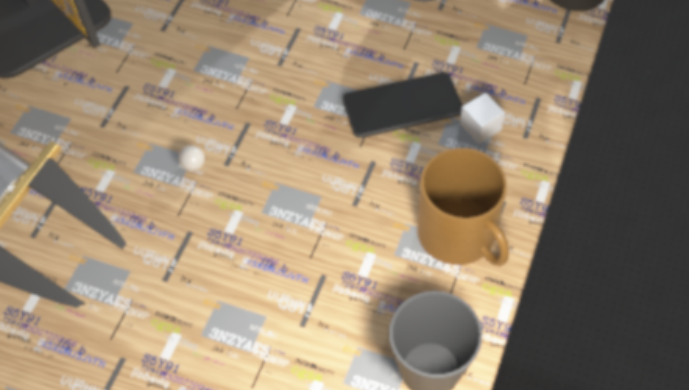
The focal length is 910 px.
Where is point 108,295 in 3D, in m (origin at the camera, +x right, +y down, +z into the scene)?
(-0.256, 0.110, 1.013)

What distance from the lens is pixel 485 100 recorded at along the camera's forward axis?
43.19 inches

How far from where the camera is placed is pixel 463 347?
0.926m

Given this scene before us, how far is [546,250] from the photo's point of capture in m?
1.841

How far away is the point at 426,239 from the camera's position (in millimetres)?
1009

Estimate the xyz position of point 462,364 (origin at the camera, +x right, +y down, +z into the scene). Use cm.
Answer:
(12.2, 17.6, 93.2)

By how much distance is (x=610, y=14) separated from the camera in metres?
2.176

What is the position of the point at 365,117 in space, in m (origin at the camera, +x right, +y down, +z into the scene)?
(0.027, -0.094, 1.122)

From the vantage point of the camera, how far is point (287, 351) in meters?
0.972

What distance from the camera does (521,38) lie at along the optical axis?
47.07 inches

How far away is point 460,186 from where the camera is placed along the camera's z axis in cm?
104.3

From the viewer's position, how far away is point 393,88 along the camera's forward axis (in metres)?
1.146
